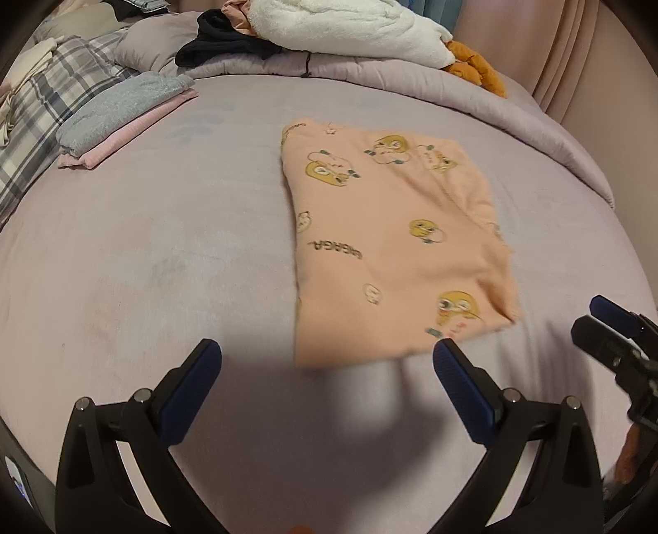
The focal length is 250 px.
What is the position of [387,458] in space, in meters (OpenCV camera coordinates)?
(0.032, 0.106, 0.110)

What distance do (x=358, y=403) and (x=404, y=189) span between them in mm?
177

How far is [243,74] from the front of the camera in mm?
452

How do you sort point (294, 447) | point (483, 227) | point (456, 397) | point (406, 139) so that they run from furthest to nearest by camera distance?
1. point (406, 139)
2. point (483, 227)
3. point (294, 447)
4. point (456, 397)

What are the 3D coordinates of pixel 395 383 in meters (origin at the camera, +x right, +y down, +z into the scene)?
(0.039, 0.068, 0.136)

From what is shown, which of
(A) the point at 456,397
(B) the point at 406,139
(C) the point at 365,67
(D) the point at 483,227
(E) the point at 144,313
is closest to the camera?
(A) the point at 456,397

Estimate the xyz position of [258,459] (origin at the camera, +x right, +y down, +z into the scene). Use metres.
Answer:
(-0.037, 0.101, 0.103)

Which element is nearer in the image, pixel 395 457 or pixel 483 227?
pixel 395 457

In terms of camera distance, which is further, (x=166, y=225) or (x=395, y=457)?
(x=166, y=225)

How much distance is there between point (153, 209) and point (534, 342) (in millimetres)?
357

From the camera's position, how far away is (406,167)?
0.218 metres

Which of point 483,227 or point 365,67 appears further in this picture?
point 365,67

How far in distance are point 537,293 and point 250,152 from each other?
0.330 metres

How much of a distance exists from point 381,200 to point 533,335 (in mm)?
178

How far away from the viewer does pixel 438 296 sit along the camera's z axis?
0.161m

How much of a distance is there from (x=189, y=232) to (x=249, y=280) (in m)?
0.071

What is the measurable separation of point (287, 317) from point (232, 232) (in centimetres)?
8.2

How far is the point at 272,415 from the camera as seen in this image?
0.119 meters

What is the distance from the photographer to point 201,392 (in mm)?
84

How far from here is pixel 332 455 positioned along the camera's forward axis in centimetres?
11.0

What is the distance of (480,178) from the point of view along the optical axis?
0.193 metres

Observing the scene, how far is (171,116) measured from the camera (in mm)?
310

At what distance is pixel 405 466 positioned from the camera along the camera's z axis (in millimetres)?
107
